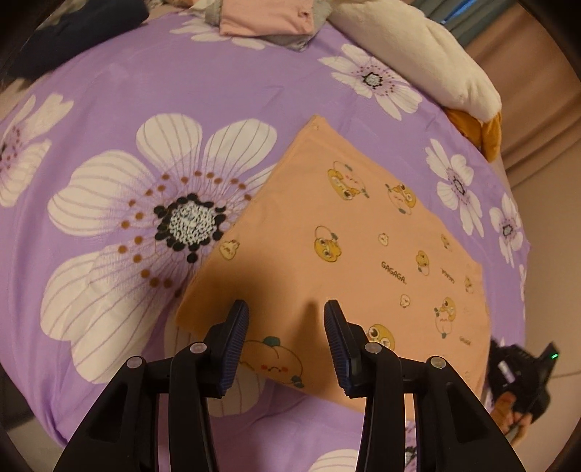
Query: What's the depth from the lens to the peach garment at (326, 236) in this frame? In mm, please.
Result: 174mm
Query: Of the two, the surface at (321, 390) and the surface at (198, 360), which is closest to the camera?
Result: the surface at (198, 360)
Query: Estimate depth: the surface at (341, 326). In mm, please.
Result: 94mm
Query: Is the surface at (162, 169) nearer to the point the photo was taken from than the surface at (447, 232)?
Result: yes
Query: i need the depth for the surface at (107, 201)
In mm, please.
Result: 119mm
